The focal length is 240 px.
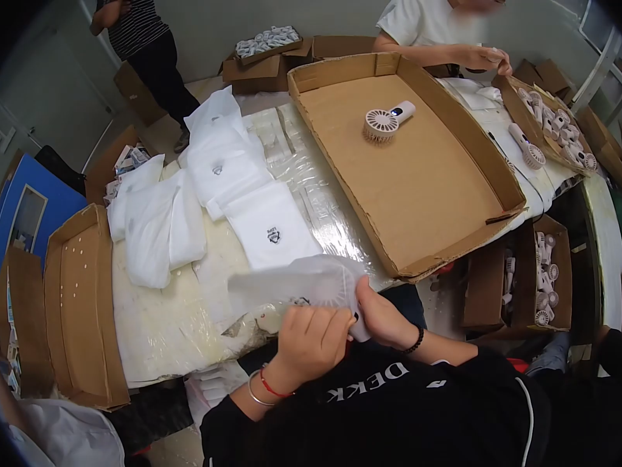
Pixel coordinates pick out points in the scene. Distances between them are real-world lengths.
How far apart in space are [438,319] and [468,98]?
0.948 meters

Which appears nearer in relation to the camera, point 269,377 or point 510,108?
point 269,377

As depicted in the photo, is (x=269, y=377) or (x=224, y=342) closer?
(x=269, y=377)

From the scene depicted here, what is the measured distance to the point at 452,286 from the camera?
1012 mm

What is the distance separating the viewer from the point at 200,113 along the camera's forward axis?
1.465ft

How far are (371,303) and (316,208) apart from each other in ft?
0.614

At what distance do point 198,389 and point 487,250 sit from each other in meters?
1.330

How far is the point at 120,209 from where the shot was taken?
392mm

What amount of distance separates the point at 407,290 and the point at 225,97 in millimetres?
599

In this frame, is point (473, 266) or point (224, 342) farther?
point (473, 266)

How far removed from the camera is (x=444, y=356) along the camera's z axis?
26.7 centimetres

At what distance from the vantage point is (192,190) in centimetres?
39.2

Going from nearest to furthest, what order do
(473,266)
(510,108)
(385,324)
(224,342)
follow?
(385,324) → (224,342) → (510,108) → (473,266)

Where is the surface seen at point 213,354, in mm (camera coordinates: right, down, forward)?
(-165, 197, 336)

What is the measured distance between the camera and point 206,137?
16.81 inches

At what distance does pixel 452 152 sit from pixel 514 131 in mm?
265

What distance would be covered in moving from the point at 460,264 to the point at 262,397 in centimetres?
114.4

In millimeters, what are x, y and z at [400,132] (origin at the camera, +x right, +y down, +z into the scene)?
(177, -204, 425)

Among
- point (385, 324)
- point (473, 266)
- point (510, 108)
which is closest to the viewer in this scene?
point (385, 324)

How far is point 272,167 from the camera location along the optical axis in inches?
16.73

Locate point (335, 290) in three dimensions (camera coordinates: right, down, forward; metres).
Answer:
(0.027, 0.062, 0.254)

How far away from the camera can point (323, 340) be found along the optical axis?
230mm

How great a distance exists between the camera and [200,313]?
1.163 ft
